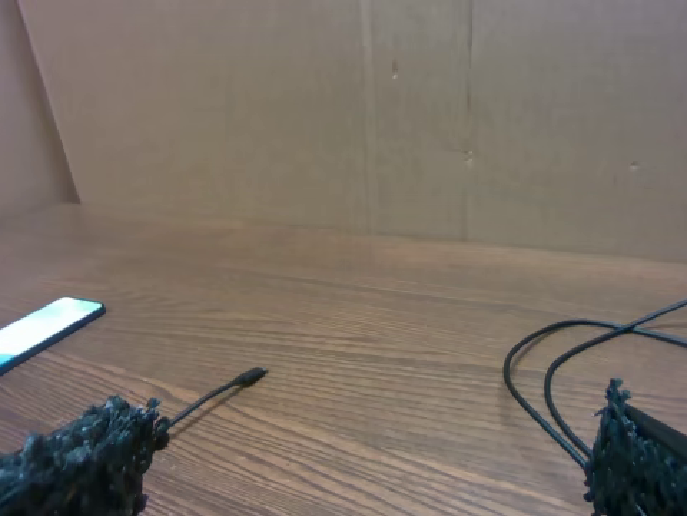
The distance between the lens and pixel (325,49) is 63.1 centimeters.
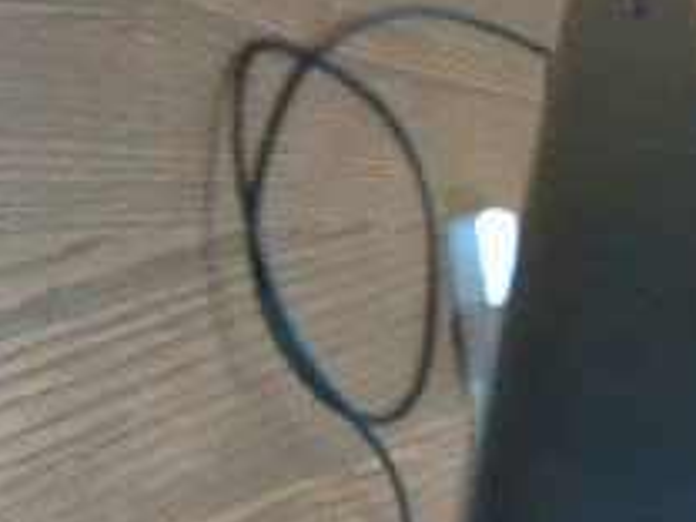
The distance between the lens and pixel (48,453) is 41.8 centimeters.
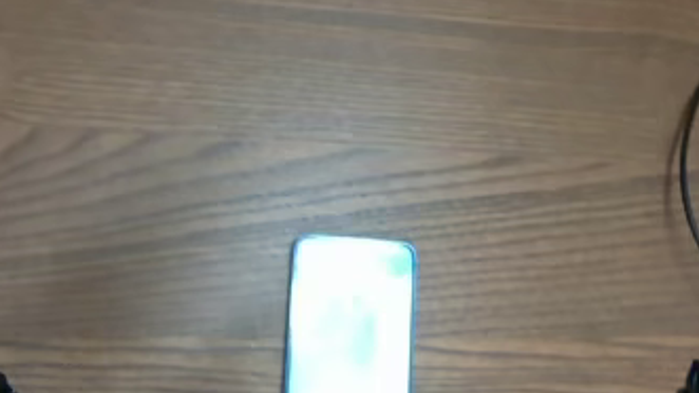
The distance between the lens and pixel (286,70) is 43.9 centimeters.
